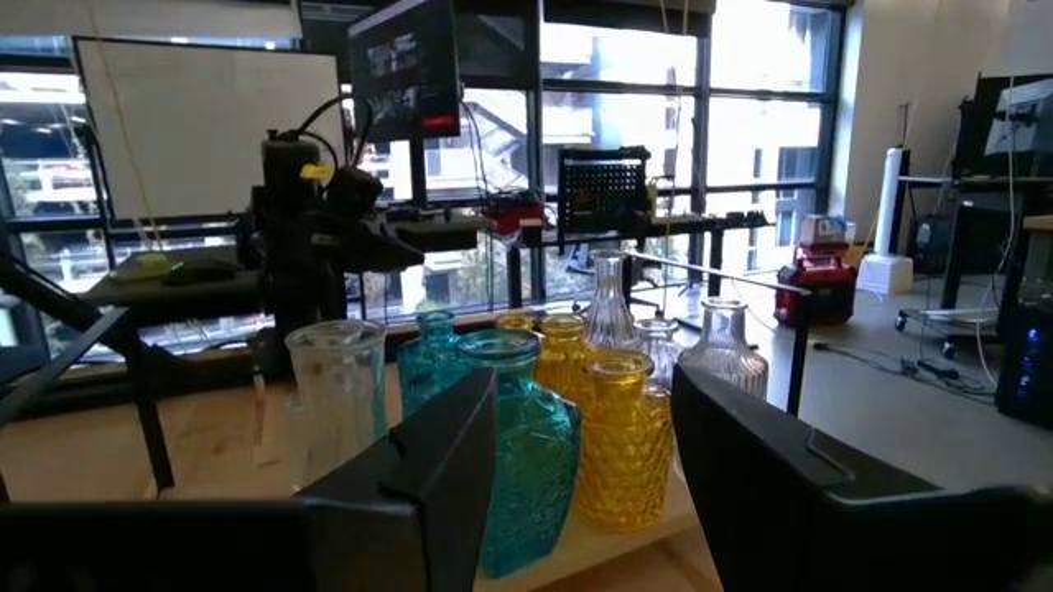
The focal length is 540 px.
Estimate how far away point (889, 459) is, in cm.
200.3
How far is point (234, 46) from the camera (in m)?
2.486
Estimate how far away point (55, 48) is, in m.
2.571
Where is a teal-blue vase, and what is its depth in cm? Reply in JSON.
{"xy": [538, 420], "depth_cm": 27.0}
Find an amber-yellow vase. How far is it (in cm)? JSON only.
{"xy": [627, 416], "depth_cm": 30.4}
